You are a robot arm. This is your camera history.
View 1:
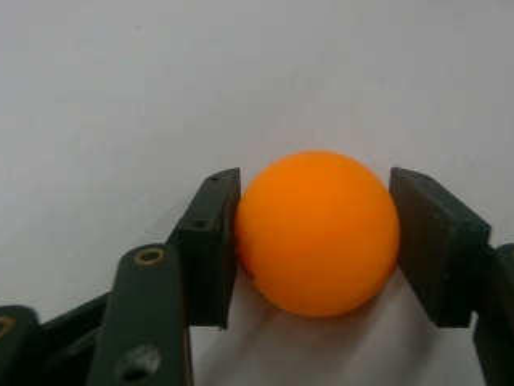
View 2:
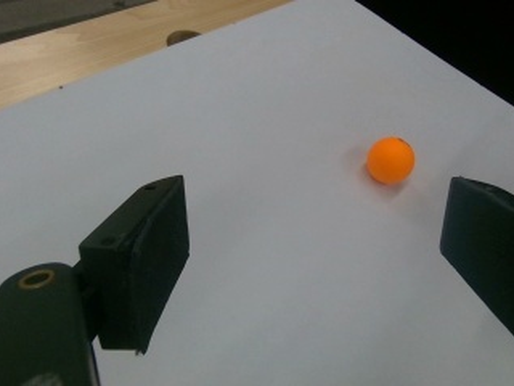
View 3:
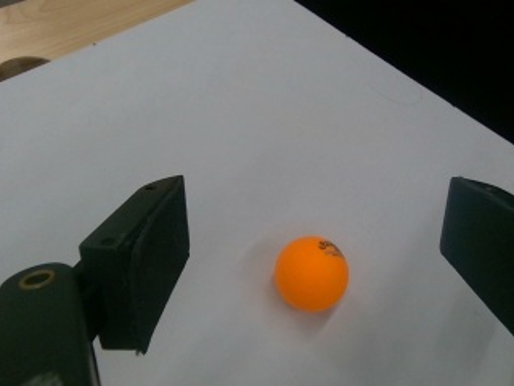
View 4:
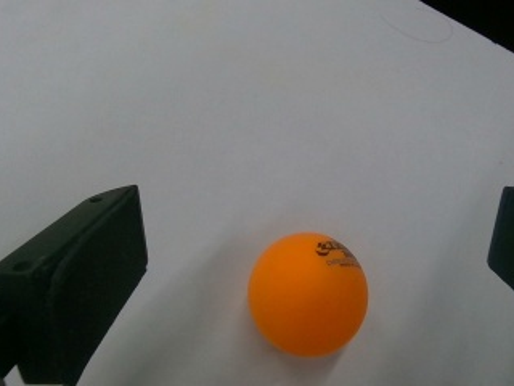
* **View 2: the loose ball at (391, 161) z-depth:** 291 millimetres
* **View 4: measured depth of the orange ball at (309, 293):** 104 millimetres
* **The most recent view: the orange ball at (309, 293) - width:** 38 millimetres
